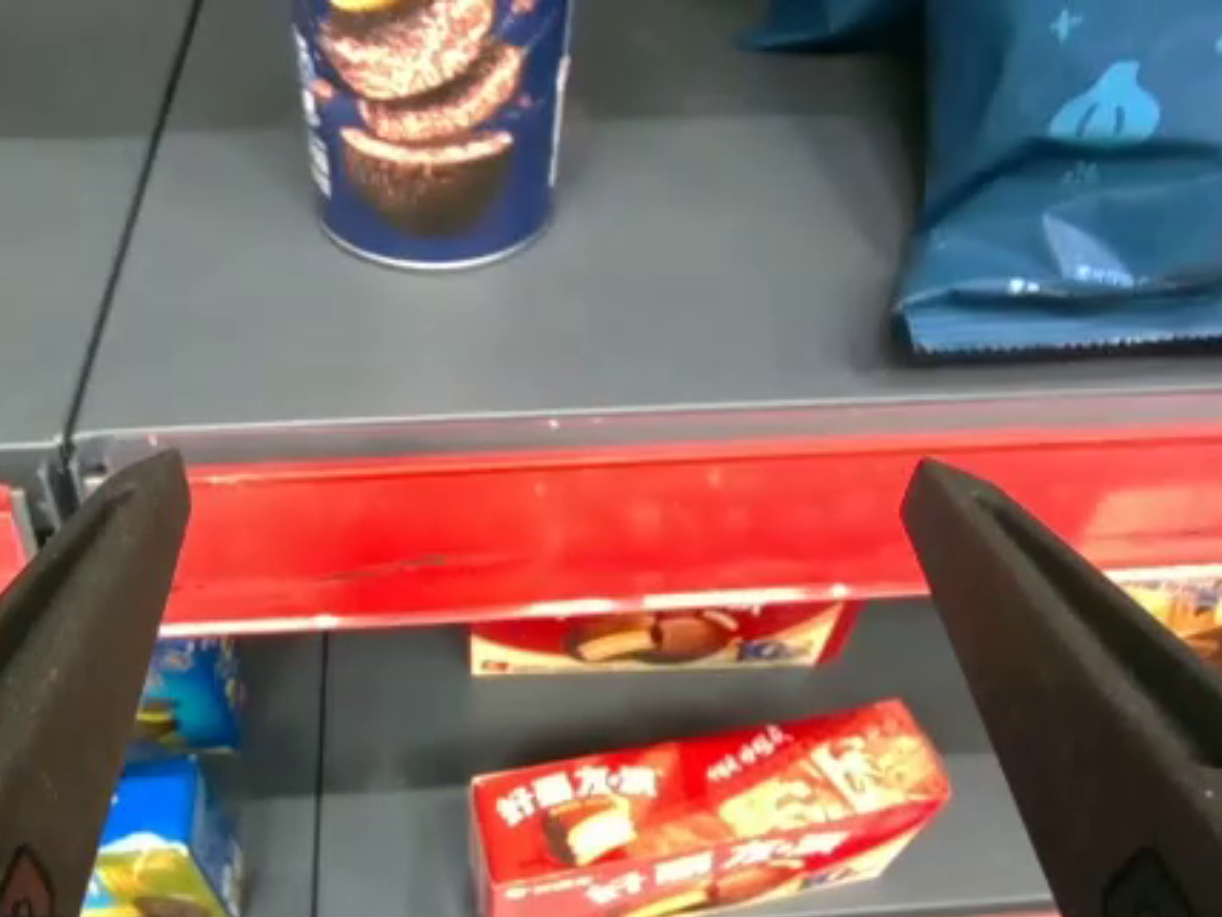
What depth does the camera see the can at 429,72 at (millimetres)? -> Close to 199 mm.
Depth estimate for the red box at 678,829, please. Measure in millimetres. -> About 443 mm from the camera.
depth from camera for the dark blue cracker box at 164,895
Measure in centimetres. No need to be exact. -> Depth: 45 cm.
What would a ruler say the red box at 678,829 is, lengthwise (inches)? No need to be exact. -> I'd put the red box at 678,829 at 9 in.
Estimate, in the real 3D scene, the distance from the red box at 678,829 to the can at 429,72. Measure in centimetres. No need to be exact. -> Approximately 36 cm.
